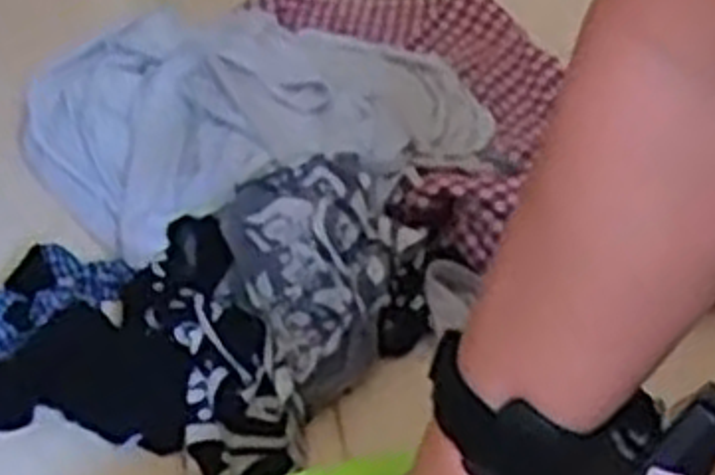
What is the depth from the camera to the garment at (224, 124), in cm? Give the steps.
Opposite edges: (40, 180), (448, 64)
Physical size across the view: about 32.4 cm
Apparent size = sqrt((448 - 40)^2 + (180 - 64)^2) = 424 px
Focal length: about 1300 px
Depth = focal length * physical size / apparent size = 1300 * 32.4 / 424 = 99.3 cm
